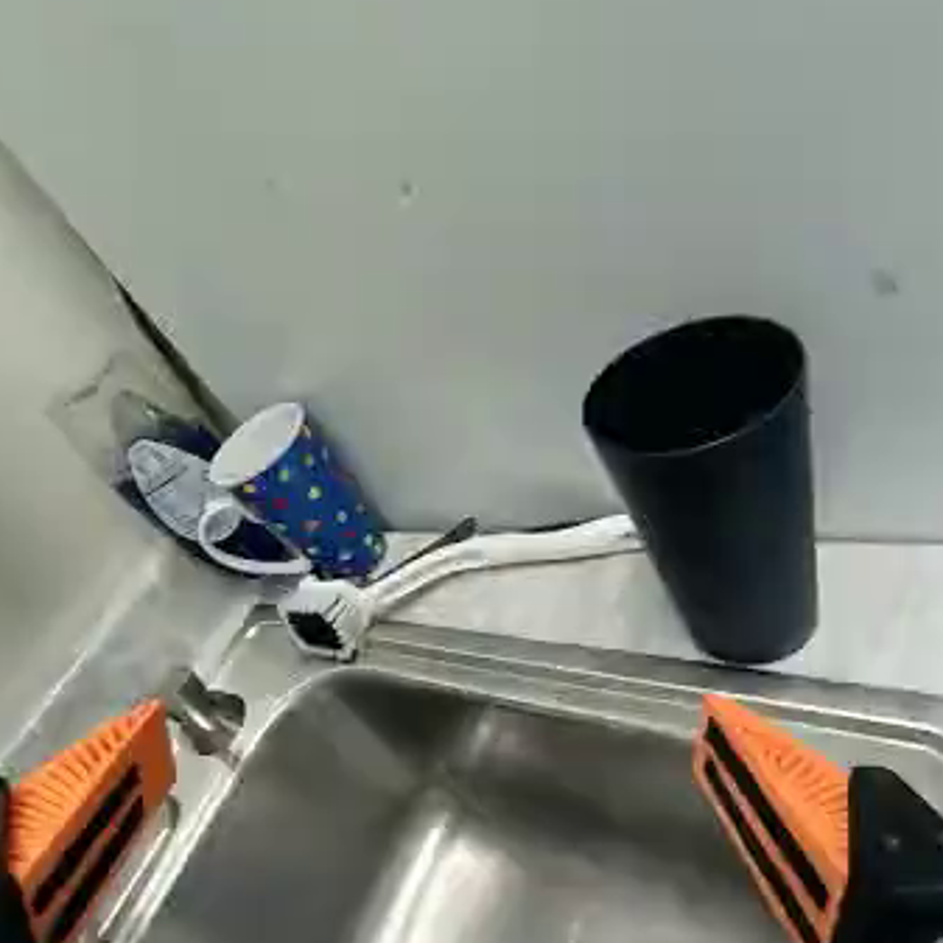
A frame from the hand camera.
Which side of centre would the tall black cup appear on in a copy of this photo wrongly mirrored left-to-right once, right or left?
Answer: Left
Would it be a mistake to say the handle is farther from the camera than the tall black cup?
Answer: No
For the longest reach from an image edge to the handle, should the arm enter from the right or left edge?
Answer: Right
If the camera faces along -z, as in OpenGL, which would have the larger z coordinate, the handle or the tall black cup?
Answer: The tall black cup
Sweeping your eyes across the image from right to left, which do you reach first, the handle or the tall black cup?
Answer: The tall black cup
